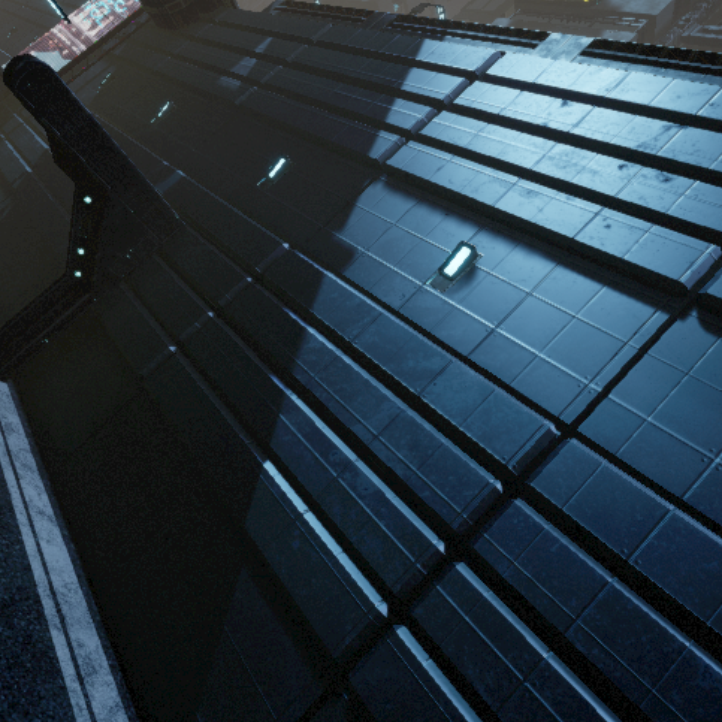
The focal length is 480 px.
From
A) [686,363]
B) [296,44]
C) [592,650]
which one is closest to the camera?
[592,650]

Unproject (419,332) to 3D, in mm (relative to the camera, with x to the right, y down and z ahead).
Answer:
(915, -418, 7444)

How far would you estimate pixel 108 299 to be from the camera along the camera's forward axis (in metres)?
10.3

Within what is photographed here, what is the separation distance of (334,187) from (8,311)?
8.67 meters

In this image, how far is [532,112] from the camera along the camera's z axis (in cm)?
863

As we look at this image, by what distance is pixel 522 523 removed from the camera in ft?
16.4

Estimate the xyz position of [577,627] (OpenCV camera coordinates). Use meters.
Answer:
(2.06, 2.53, 4.32)

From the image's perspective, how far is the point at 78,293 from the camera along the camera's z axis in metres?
10.3

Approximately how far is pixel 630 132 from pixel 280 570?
819 centimetres

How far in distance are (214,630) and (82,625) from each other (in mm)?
1812

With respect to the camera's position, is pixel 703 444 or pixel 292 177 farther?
pixel 292 177

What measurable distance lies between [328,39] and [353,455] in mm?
12033

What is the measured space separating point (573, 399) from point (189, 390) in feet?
19.2

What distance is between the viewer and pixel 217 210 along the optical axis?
10684 mm

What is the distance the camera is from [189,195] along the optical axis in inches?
452

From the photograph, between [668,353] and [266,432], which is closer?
[668,353]

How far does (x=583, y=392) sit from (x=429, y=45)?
930cm

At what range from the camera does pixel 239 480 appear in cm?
663

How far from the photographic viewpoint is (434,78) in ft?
34.1

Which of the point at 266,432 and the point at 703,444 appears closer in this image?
the point at 703,444

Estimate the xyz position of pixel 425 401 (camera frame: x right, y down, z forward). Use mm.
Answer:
(852, 549, 6248)

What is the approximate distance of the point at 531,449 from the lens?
5416 millimetres

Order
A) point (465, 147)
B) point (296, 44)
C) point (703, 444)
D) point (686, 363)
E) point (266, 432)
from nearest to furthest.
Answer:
point (703, 444) < point (686, 363) < point (266, 432) < point (465, 147) < point (296, 44)
